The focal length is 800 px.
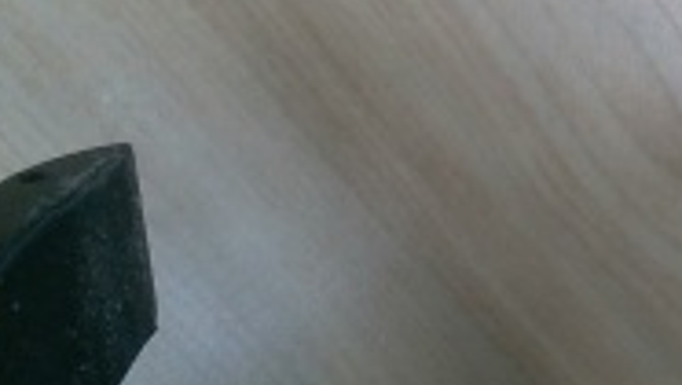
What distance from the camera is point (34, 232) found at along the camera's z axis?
7.4 centimetres

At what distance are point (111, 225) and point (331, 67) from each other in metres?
0.048

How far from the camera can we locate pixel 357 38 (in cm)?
12.1

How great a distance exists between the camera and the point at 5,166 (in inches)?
5.35

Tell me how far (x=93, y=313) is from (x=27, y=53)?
0.064 metres

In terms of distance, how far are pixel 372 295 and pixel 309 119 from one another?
0.029 metres

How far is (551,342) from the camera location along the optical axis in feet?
0.408

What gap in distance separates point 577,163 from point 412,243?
0.094ft

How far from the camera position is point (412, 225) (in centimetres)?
12.5

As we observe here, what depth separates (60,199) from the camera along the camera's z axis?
78mm

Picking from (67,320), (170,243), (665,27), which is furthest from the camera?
(170,243)

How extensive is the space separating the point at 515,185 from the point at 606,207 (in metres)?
0.015

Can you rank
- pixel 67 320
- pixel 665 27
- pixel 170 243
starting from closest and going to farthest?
pixel 67 320, pixel 665 27, pixel 170 243

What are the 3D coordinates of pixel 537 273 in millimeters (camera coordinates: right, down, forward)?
(31, 13, 123)

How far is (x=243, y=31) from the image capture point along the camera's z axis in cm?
12.4

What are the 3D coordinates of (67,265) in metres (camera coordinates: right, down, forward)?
(-0.024, 0.006, 0.078)

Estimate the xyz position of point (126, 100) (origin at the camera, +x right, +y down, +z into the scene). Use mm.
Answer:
(-32, -14, 130)

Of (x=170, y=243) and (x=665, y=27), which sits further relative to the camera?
(x=170, y=243)

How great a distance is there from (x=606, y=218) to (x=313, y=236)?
0.150 feet

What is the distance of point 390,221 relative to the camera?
126 millimetres

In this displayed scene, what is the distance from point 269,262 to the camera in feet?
0.429
